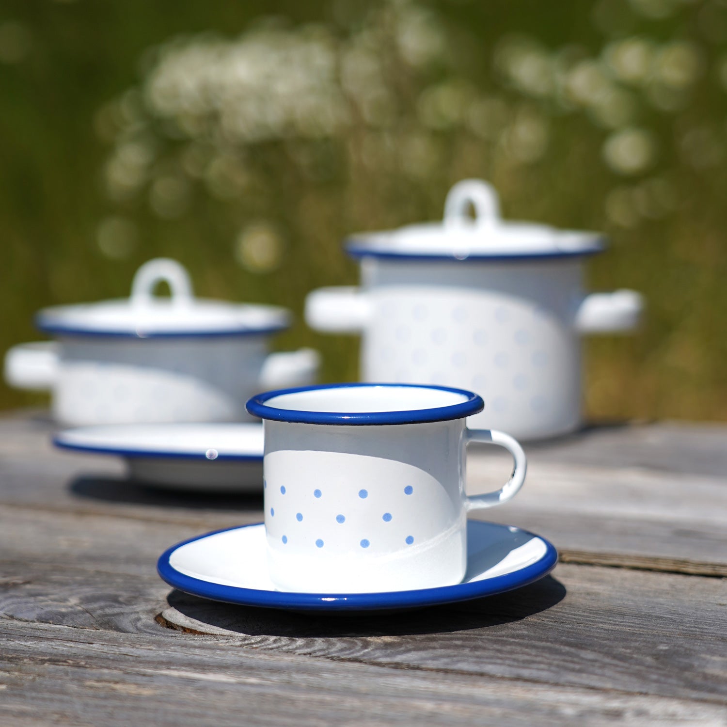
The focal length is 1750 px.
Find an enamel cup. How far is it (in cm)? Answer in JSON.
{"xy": [371, 484], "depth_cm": 43.3}
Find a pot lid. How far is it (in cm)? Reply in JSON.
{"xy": [475, 234], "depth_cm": 68.2}
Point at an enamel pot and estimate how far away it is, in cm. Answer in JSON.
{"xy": [480, 310], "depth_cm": 66.9}
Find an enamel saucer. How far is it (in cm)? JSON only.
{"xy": [253, 584], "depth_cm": 45.4}
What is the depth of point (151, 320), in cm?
67.3
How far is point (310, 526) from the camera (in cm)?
43.7
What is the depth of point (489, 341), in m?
0.669
